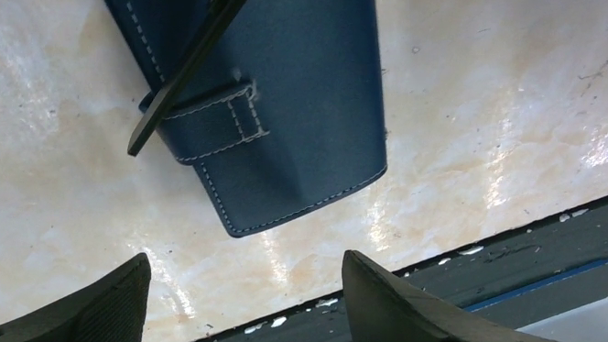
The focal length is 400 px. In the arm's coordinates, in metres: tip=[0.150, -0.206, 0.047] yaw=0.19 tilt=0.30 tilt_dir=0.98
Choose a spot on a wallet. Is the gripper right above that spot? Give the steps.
Wallet: pixel (273, 126)
Where the gripper would land: (240, 232)
Gap right in the image: about 0.010 m
Gap up in the image: about 0.049 m
Image right, in the arm's axes = (cos(yaw), sin(yaw)) = (cos(0.19), sin(0.19)) = (0.982, 0.189)
Image up, in the arm's axes = (-sin(yaw), cos(yaw)) = (-0.189, 0.982)
Move = gap right * image right + gap up * image up = 0.010 * (0.982, 0.189) + 0.049 * (-0.189, 0.982) = (0.001, 0.050) m
Target = tip + move = (0.150, -0.206) + (0.001, 0.050) = (0.151, -0.156) m
Distance to move = sqrt(0.001^2 + 0.050^2) = 0.050 m
Lined up (within 0.02 m)? 0.050 >= 0.02, so no
